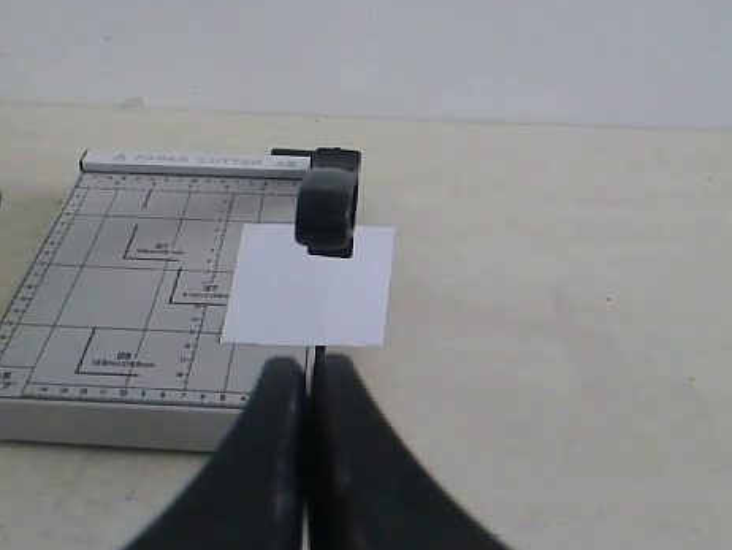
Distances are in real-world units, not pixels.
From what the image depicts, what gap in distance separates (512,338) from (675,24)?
314 millimetres

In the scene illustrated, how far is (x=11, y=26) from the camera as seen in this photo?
639 millimetres

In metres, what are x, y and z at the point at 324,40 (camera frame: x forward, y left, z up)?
(0.640, 0.035, 0.197)

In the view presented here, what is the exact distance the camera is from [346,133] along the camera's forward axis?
2.188 feet

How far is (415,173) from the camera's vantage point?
2.045 ft

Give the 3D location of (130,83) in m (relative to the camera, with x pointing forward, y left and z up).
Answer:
(0.673, 0.209, 0.170)

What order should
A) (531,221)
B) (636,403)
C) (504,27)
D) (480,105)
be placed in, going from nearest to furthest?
1. (636,403)
2. (531,221)
3. (504,27)
4. (480,105)

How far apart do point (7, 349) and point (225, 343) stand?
116 mm

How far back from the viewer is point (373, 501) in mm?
80

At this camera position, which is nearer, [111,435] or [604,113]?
[111,435]

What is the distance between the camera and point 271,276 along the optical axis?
464 mm

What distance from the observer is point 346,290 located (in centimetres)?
46.8

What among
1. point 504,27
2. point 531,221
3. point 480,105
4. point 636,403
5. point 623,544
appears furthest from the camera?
point 480,105

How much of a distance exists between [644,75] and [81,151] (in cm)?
47.1

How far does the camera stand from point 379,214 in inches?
22.82

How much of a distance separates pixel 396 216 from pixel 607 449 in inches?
8.81

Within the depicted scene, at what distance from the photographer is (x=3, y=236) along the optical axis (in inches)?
21.30

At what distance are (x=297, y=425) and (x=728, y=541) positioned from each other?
1.195ft

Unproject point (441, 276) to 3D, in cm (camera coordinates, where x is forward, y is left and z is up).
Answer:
(52.9, -5.0, -0.1)

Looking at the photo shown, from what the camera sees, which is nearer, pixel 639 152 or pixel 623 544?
pixel 623 544

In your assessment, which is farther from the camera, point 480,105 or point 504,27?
point 480,105

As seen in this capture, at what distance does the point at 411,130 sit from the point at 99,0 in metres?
0.285

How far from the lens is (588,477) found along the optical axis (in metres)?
0.417
